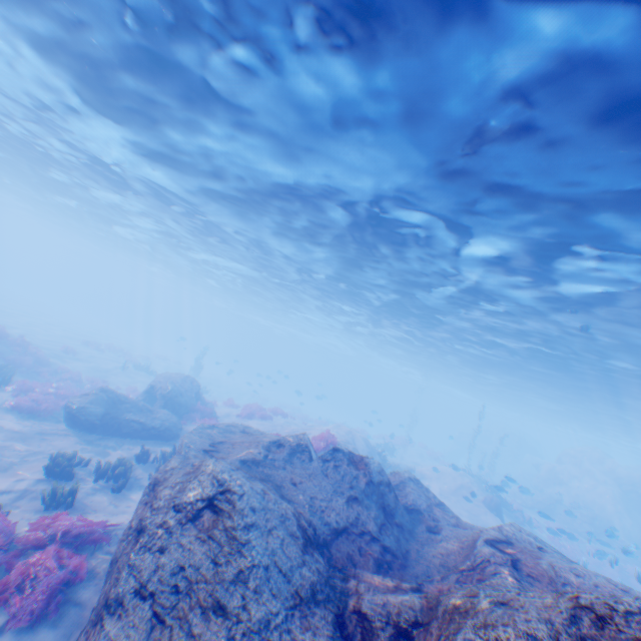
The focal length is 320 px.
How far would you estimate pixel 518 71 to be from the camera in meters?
6.31

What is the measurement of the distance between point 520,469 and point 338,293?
39.6m

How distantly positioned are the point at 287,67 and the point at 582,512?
119ft

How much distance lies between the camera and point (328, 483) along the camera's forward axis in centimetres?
812

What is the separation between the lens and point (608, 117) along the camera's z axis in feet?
21.2

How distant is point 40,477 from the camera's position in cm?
1005

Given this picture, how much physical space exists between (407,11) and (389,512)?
11.0m

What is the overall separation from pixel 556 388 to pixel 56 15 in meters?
38.0

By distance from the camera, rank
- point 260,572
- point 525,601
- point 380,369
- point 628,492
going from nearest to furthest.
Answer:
point 525,601 → point 260,572 → point 628,492 → point 380,369

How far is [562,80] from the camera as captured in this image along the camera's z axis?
617 centimetres

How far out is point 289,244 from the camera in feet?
65.9

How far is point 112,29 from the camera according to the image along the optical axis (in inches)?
361

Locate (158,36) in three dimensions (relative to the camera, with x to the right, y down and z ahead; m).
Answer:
(-4.44, -7.79, 8.79)

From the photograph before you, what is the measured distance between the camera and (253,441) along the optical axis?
371 inches

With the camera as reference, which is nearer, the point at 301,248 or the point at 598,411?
the point at 301,248

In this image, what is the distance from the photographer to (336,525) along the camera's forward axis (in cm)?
694

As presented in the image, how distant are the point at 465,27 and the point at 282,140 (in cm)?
641

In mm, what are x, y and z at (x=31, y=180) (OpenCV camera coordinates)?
(-26821, -12969, 29750)

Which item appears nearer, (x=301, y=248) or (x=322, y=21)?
(x=322, y=21)

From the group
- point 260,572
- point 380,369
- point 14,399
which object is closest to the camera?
point 260,572

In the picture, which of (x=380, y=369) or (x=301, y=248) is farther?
(x=380, y=369)

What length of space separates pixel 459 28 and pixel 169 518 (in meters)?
10.3

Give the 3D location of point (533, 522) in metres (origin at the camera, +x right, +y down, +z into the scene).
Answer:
(16.25, 15.41, 24.47)
